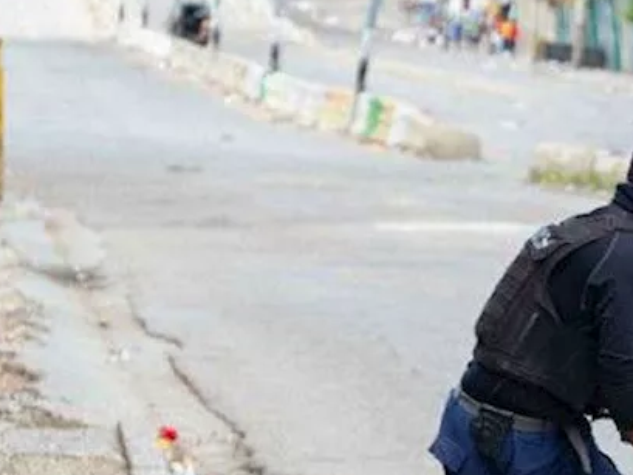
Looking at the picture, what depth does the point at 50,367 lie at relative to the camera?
56.2 ft

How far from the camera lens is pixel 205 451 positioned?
1483 cm

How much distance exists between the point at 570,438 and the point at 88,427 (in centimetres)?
723

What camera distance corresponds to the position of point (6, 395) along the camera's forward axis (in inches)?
617

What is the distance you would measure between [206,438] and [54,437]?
45.4 inches

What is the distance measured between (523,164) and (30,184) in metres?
12.5

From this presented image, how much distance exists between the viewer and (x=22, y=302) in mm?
20818

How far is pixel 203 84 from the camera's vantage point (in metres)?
77.2

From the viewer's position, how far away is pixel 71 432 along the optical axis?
1450cm

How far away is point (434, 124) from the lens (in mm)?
49314

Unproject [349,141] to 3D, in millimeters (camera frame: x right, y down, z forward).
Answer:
(559, -1649, 53269)

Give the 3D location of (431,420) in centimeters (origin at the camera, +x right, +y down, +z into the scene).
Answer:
(57, 90, 1532)

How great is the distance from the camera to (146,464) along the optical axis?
1352cm

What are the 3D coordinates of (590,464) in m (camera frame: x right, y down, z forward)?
(0.69, 0.57, 7.77)

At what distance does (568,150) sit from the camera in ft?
126
